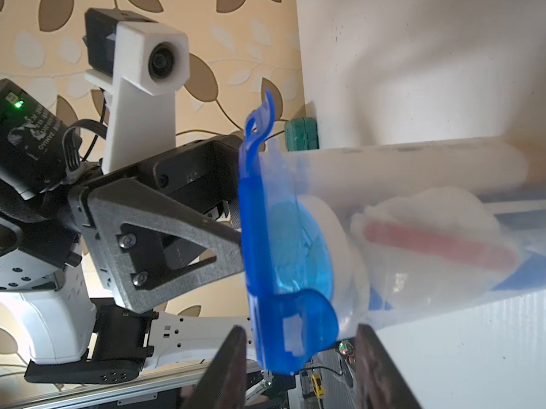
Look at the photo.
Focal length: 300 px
jaw tip to the blue lid located at (285, 250) distance (centimetres)	3
